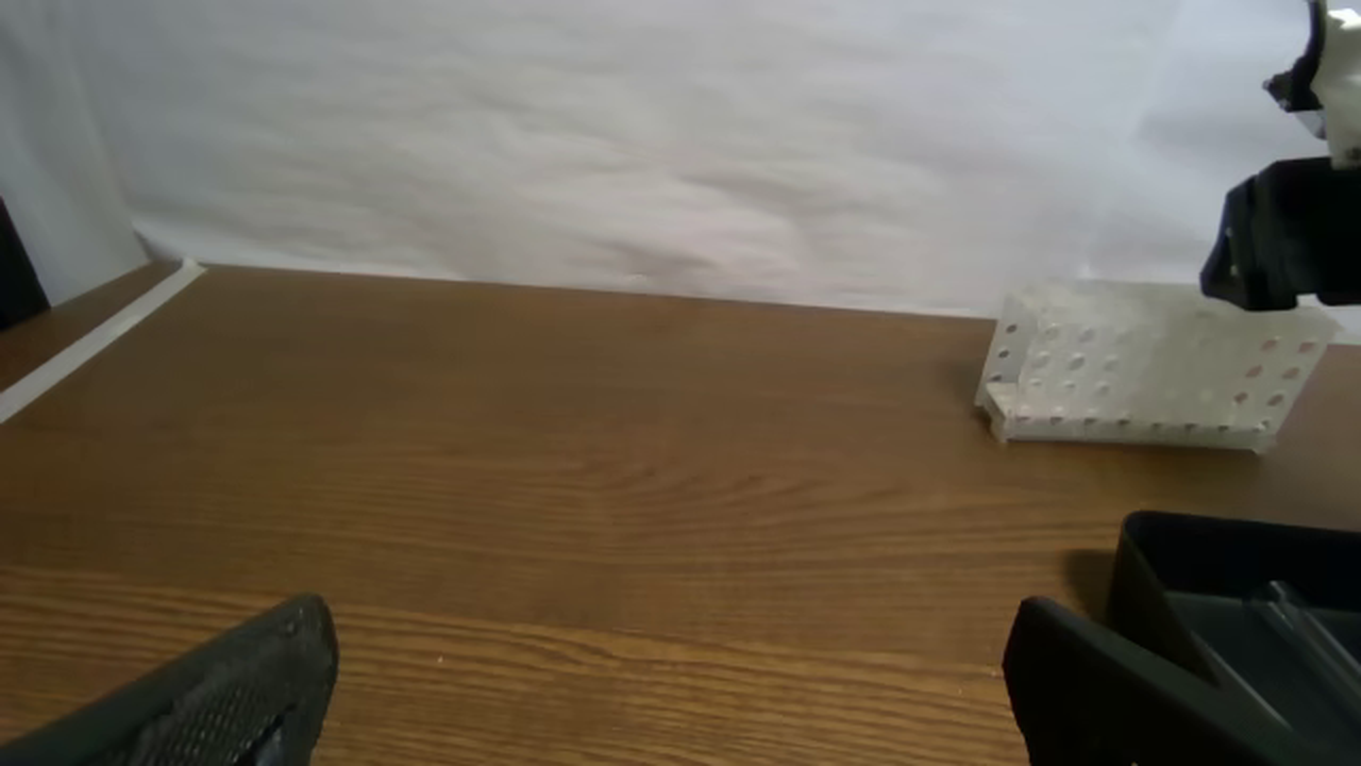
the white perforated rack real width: 10.0 centimeters
